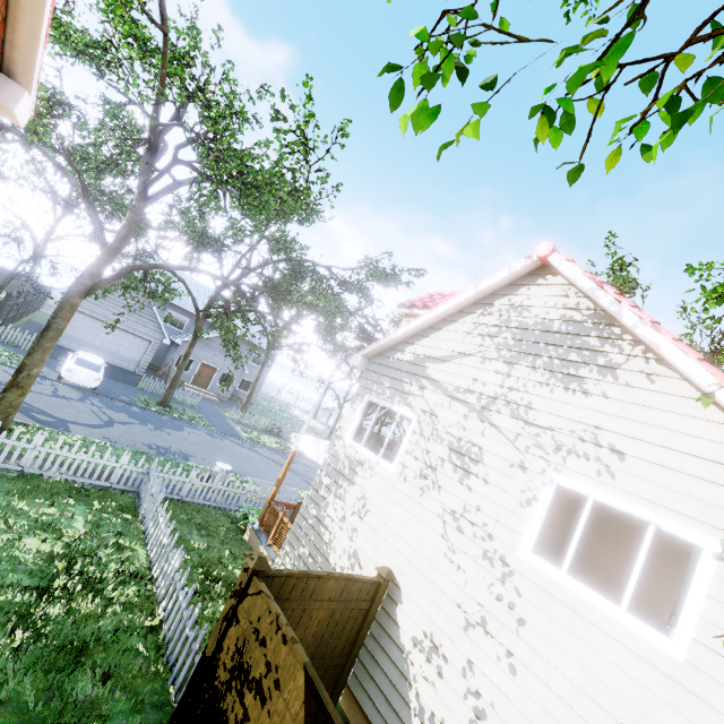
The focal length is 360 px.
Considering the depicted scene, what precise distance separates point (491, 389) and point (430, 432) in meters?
1.58

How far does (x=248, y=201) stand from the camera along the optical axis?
12.1m

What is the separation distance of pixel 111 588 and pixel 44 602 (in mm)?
1095

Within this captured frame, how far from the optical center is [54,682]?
488cm

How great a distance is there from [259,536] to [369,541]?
4.54 m

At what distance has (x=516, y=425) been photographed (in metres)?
6.48

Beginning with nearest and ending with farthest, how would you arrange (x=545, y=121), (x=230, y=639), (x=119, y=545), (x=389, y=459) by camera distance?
(x=545, y=121)
(x=230, y=639)
(x=119, y=545)
(x=389, y=459)

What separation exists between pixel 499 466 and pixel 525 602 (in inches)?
78.7

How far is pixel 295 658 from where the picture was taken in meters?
3.98

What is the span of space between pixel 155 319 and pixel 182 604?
23229 mm

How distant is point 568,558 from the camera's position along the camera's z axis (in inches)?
204

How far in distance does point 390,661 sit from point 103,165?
17.6 m

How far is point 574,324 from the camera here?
650 cm

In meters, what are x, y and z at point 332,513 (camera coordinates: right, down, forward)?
(-0.73, 3.69, 8.85)

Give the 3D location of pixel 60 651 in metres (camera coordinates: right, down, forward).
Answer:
(-4.41, 4.23, 5.30)

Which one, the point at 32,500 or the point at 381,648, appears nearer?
the point at 381,648

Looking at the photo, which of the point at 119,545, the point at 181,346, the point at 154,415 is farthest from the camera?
the point at 181,346

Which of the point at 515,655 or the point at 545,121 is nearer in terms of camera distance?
the point at 545,121

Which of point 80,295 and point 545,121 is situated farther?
point 80,295

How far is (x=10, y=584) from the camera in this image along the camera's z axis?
19.5 ft

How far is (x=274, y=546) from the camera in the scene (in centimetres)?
1015

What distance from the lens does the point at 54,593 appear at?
19.8 feet

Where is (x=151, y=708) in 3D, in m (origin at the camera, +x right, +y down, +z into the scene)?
(-2.98, 4.91, 5.12)
